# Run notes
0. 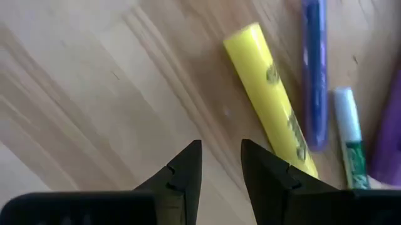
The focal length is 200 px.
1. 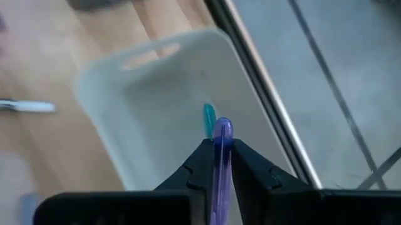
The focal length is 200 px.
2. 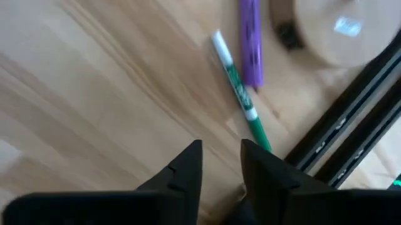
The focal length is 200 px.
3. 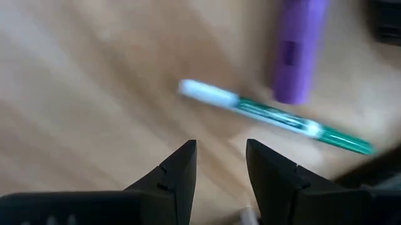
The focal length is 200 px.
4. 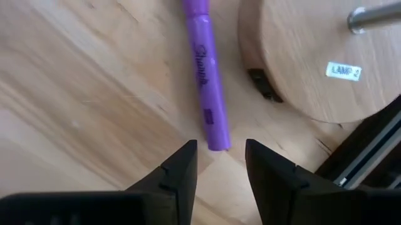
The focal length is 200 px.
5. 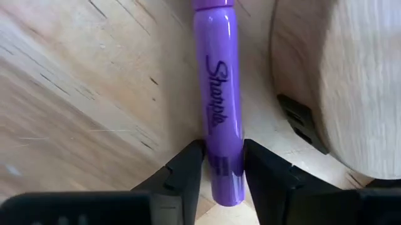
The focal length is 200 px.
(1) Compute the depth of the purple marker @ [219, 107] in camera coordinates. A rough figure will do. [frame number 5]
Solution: It's roughly 8 cm from the lens.
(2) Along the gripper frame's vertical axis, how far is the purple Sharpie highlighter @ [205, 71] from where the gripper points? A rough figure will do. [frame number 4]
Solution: Nudge it 3 cm up.
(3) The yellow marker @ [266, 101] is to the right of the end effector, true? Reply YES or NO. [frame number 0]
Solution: YES
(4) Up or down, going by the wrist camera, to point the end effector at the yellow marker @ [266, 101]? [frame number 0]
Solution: The gripper should go up.
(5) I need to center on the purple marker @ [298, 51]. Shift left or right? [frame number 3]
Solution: Right, no doubt.
